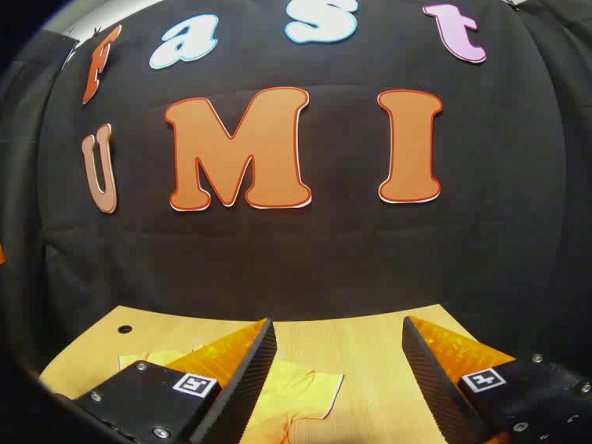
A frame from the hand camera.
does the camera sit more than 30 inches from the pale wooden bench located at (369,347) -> No.
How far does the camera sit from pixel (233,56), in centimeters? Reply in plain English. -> The camera is separated from pixel (233,56) by 46.6 centimeters.
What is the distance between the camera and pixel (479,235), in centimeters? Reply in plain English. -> In this image, the depth of pixel (479,235) is roughly 54.6 centimeters.
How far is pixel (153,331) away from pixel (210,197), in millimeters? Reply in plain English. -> Between pixel (153,331) and pixel (210,197), the distance is 475 millimeters.
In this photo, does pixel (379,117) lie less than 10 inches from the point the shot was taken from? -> No.
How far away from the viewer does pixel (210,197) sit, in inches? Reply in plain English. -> In this image, the depth of pixel (210,197) is roughly 22.7 inches.
